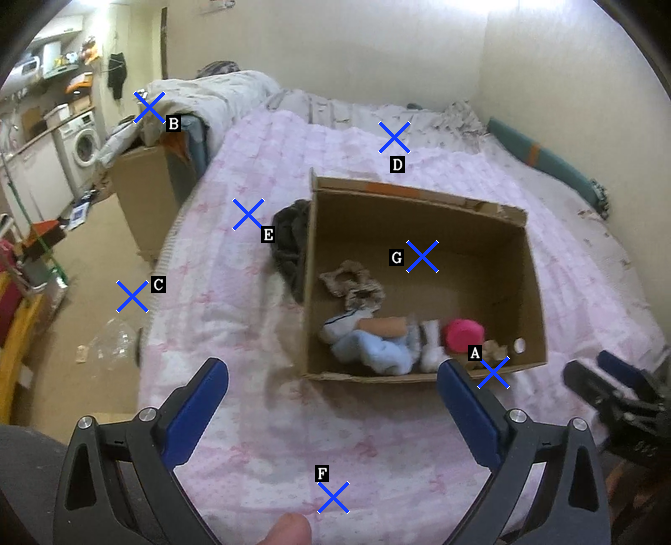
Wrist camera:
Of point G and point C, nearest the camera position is point G.
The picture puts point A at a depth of twenty-one centimetres.
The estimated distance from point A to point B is seventy-three centimetres.
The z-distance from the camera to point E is forty-four centimetres.
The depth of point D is ninety centimetres.
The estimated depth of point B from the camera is thirty-five centimetres.
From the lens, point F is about eighteen centimetres away.
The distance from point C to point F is one hundred fifteen centimetres.
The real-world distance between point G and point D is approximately seventy-nine centimetres.
